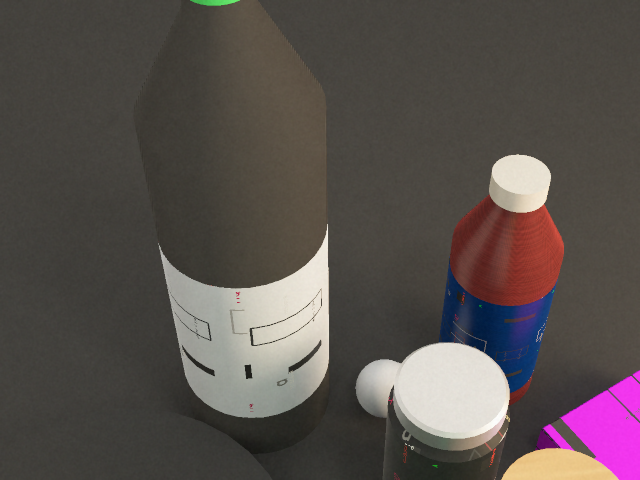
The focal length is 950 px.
Distance of pixel <319, 346> relative to the bottle located at <505, 271>? Roughly is fine. -> 11 cm
Can you tell me whether pixel <65, 78> or the jar located at <446, 415> is closer to the camera? -> the jar located at <446, 415>
Next: depth of pixel <510, 27> minus depth of the bottle located at <505, 271>. Roughly is fine. -> 37 cm
How far does the camera sit from pixel <319, 346>? Roughly is fine. -> 53 cm
Find the distance between pixel <64, 326> and the jar located at <446, 415>. Roughly is fine. -> 30 cm
how far away is pixel <64, 326> from the camera in this shot
Roughly is fine. -> 64 cm
i need the depth for pixel <463, 422>
Roughly is fine. -> 45 cm
How far is pixel <510, 27> located from pixel <65, 78>? Roughly is fine. -> 41 cm
